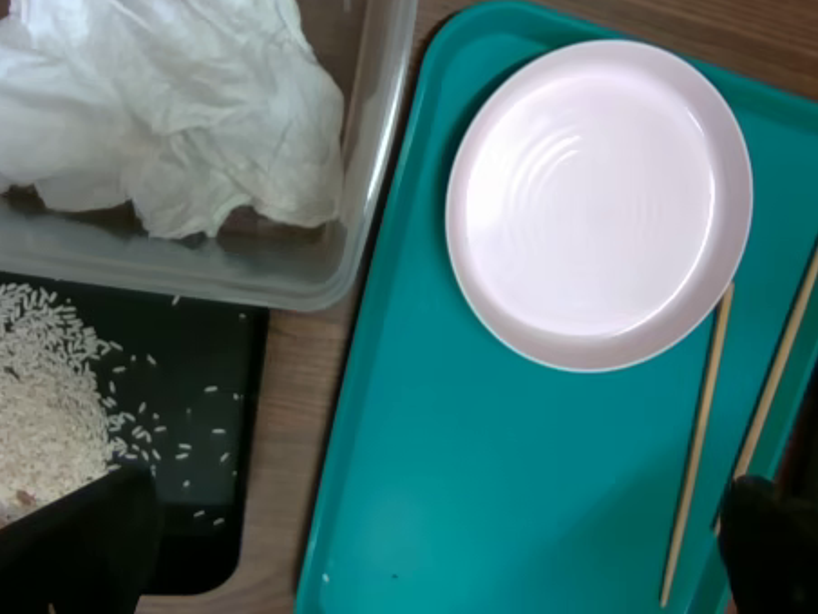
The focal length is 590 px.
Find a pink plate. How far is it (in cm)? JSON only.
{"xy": [599, 196], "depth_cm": 34.5}
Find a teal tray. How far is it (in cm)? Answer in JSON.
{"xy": [504, 479], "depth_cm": 38.0}
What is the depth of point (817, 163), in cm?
37.2
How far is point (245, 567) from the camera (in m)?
0.362
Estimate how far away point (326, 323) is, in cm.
33.9
